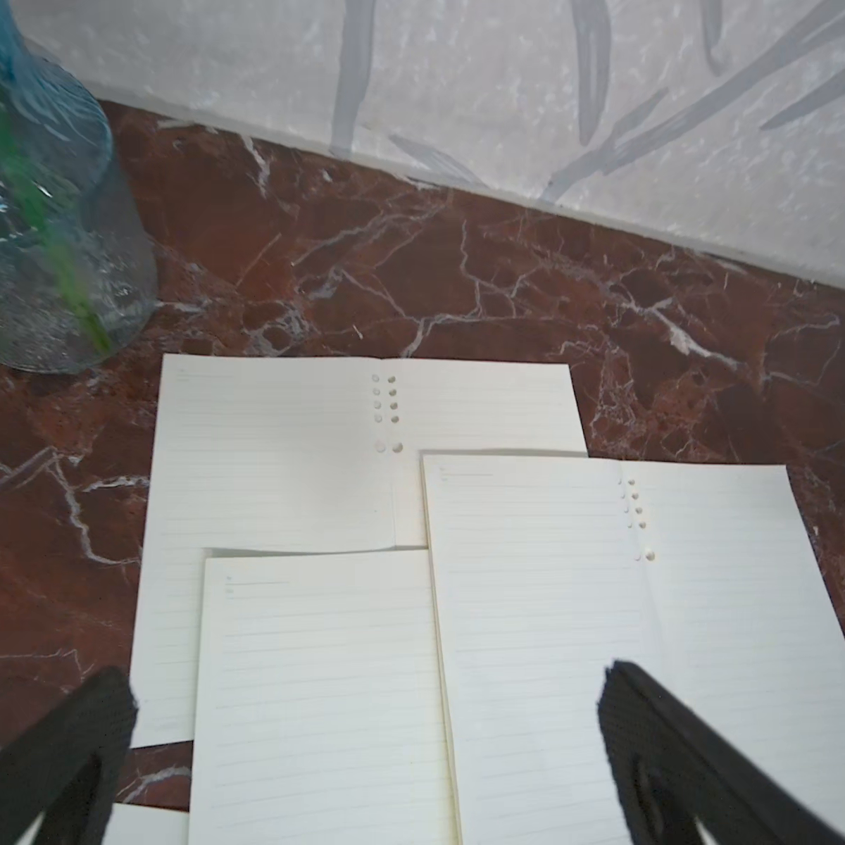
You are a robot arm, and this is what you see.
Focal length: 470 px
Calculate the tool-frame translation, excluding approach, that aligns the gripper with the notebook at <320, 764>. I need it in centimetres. left by 2.4 centimetres, down by 17.7 centimetres
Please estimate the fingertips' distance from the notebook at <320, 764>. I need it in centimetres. 19.7 centimetres
